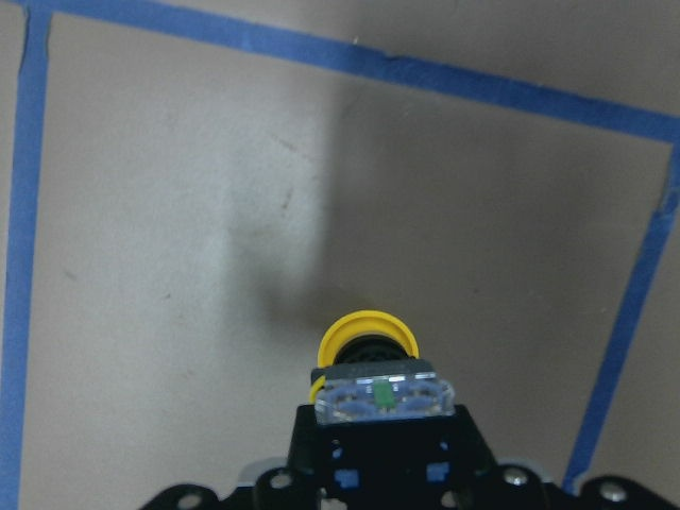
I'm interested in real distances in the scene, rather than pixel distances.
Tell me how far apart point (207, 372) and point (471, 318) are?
0.113 m

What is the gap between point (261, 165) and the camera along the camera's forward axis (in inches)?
7.43

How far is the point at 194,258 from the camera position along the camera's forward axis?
197mm

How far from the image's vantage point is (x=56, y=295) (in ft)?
0.650

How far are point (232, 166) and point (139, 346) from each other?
0.278 feet

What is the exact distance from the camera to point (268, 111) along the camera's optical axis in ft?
0.603

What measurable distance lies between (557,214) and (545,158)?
23 millimetres

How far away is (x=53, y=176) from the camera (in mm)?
187

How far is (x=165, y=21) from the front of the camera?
0.174m

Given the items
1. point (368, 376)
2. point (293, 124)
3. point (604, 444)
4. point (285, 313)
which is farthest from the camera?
point (604, 444)

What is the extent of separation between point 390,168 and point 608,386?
0.137 m

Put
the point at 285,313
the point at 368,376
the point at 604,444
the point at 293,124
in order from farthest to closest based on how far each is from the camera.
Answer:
the point at 604,444, the point at 285,313, the point at 293,124, the point at 368,376

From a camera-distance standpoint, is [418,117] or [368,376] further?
[418,117]

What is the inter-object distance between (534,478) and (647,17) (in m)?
0.173

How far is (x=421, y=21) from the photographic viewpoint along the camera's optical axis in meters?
0.181

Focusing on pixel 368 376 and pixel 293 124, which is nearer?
pixel 368 376

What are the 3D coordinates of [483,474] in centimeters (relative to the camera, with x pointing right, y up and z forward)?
(3.0, -4.9, 11.0)

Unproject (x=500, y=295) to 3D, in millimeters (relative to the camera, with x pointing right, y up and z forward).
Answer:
(64, -17, 207)

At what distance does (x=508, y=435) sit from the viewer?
0.224 m

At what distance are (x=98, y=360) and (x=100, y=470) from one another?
0.052 metres

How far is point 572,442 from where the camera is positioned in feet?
0.741

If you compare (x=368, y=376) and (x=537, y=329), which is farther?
(x=537, y=329)

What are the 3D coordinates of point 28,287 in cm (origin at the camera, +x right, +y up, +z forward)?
(-12.7, -1.3, 19.7)
